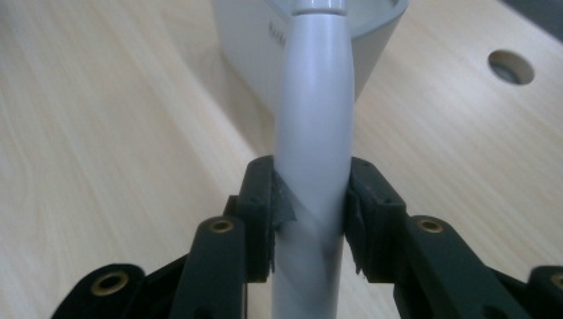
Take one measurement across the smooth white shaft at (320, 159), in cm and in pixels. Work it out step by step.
Physical size ≈ 2.3 cm
Opposite edges: (274, 157), (349, 161)
Apparent size = √((349 − 274)² + (161 − 157)²) = 75 px
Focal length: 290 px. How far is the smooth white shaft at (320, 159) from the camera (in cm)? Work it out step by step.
Distance from the camera = focal length × physical size / apparent size = 290 × 2.3 / 75 = 8.9 cm
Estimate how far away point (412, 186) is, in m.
0.239
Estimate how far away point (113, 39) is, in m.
0.278
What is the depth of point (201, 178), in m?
0.228
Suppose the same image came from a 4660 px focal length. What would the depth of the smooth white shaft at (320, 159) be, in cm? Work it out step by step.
Distance from the camera = focal length × physical size / apparent size = 4660 × 2.3 / 75 = 142.9 cm
